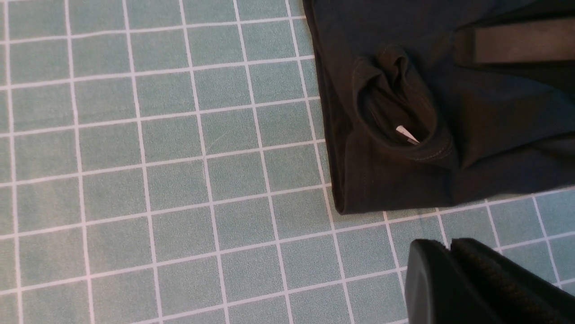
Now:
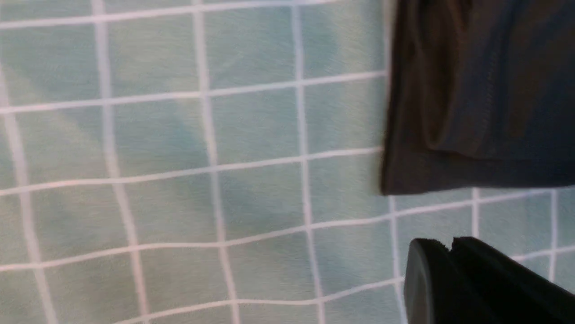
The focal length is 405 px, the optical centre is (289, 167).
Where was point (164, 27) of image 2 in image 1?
[179, 122]
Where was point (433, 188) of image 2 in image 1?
[355, 208]
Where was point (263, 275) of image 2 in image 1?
[247, 279]
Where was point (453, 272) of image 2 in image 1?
on the gripper
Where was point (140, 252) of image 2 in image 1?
[160, 266]
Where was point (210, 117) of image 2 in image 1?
[207, 171]
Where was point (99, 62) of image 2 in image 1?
[140, 144]
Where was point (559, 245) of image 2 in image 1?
hidden
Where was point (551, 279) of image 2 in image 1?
hidden
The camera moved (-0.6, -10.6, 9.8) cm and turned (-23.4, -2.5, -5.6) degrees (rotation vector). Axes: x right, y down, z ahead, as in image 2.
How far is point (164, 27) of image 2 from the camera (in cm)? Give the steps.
In image 1: (179, 122)
Lens distortion: small
Corrected for the turn = (179, 122) rotated by (23.4, 2.5, 5.6) degrees = (198, -74)
Parallax in y = -74 - 27 = -101 px
Pixels from centre = -74 - 167 = -241 px
Depth = (focal length * move down - pixels from centre * move ahead) / parallax = (405 * (-10.6) - (-241) * 9.8) / (-101) = (-4293 - (-2361.8)) / (-101) = -1931.2 / (-101) = 19.1 cm
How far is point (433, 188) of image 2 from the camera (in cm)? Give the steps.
In image 1: (355, 208)
Lens distortion: small
Corrected for the turn = (355, 208) rotated by (23.4, 2.5, 5.6) degrees = (380, 46)
Parallax in y = 46 - 188 = -142 px
Pixels from centre = 46 - 167 = -121 px
Depth = (focal length * move down - pixels from centre * move ahead) / parallax = (405 * (-10.6) - (-121) * 9.8) / (-142) = (-4293 - (-1185.8)) / (-142) = -3107.2 / (-142) = 21.9 cm
